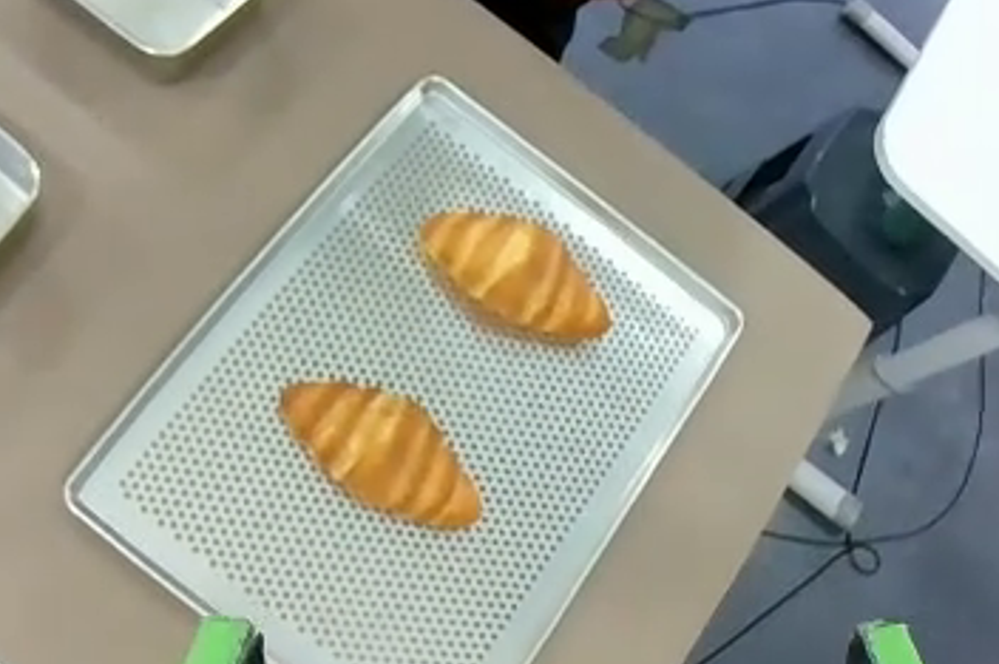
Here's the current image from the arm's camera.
Depth to the perforated tray, please.
A. 12in B. 25in
Answer: B. 25in
How wide does the golden croissant at pixel [376, 441] measure?
A. 3in B. 5in
Answer: A. 3in
camera to the golden croissant at pixel [376, 441] distance pls
A. 17in B. 12in C. 25in
Answer: C. 25in
How big is the golden croissant at pixel [376, 441] along its longest side?
A. 9in B. 2in C. 5in D. 3in
Answer: C. 5in
